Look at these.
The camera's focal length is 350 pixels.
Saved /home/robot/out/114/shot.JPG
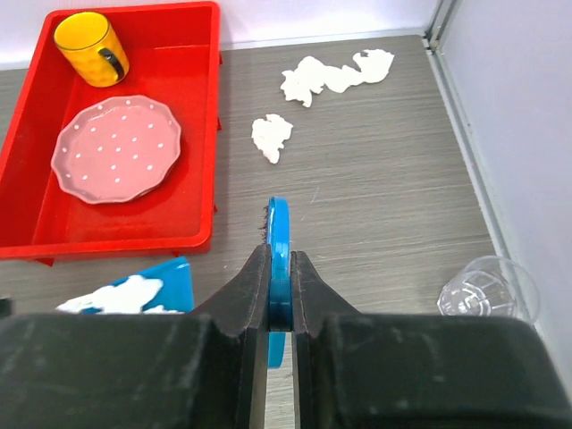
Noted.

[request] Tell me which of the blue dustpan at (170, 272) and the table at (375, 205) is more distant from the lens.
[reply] The table.
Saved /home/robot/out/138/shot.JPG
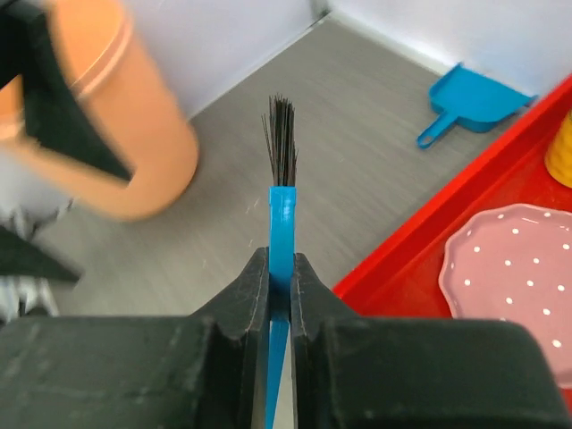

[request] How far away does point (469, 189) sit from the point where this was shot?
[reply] 16.2 inches.
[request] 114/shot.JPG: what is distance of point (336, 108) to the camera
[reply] 22.8 inches.
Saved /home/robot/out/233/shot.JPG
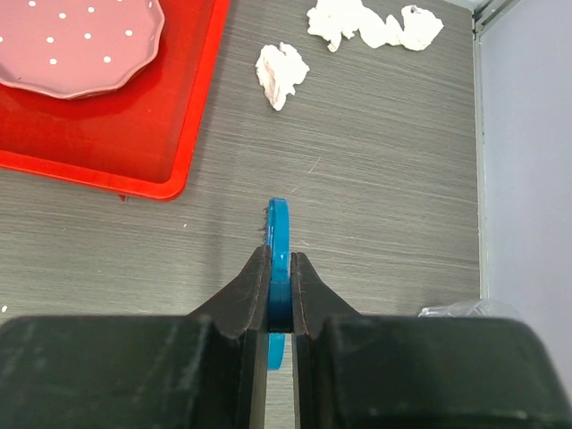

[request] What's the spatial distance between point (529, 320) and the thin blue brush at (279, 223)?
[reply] 17.2 inches.
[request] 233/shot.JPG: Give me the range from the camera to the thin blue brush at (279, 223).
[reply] 5.1 inches.
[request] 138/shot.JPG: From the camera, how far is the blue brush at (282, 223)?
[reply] 4.5 inches.
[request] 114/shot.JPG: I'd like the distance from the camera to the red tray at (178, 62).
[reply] 24.5 inches.
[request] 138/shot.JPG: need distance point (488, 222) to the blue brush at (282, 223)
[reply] 15.5 inches.
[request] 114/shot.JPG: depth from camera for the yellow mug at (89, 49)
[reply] 20.8 inches.
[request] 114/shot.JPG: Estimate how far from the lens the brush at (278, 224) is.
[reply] 5.1 inches.
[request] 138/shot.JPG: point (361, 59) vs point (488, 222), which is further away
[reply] Point (361, 59).
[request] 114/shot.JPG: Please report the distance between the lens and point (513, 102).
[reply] 19.0 inches.
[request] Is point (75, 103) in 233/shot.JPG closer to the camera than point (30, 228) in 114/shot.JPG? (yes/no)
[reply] Yes.
